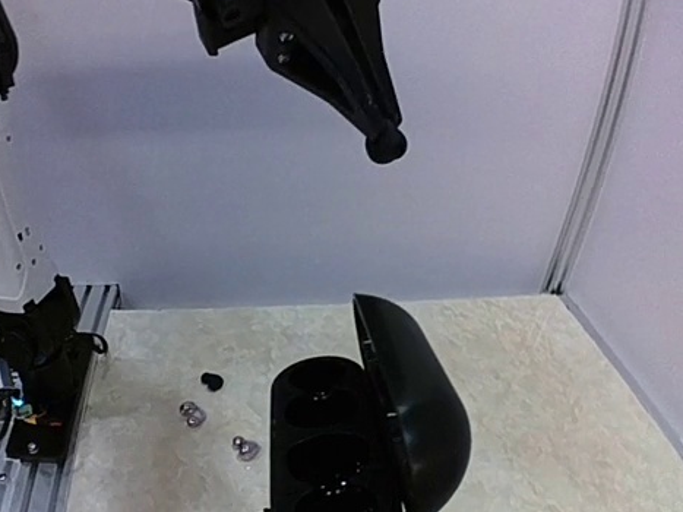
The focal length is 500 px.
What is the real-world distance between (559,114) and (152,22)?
0.573 meters

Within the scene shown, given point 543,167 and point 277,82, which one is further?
point 543,167

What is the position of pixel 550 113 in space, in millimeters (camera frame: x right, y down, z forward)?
(309, -213, 676)

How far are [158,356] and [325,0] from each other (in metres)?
0.501

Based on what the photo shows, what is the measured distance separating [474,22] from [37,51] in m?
0.553

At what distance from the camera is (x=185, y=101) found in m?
0.578

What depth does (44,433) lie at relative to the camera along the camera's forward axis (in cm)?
43.4

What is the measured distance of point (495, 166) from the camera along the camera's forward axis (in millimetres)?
706

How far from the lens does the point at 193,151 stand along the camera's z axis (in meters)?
0.615

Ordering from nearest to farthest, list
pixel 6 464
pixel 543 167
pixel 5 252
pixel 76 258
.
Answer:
1. pixel 5 252
2. pixel 6 464
3. pixel 76 258
4. pixel 543 167

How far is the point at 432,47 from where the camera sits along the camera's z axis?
598 mm

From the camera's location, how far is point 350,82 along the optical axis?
20.5cm

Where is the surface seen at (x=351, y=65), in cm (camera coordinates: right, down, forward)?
(0.4, -8.1, 20.2)

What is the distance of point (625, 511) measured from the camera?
430 mm

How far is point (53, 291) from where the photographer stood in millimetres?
429

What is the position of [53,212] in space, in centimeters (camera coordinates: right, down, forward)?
(-40.0, -6.4, 61.3)

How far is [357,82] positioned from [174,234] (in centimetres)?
52.7

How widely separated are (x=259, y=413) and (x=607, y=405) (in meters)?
0.445

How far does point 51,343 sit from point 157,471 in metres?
0.164

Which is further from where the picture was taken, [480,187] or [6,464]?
[480,187]

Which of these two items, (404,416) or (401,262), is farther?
(401,262)

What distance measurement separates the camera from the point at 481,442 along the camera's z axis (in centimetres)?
51.2

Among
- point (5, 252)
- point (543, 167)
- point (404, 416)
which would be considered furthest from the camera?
point (543, 167)
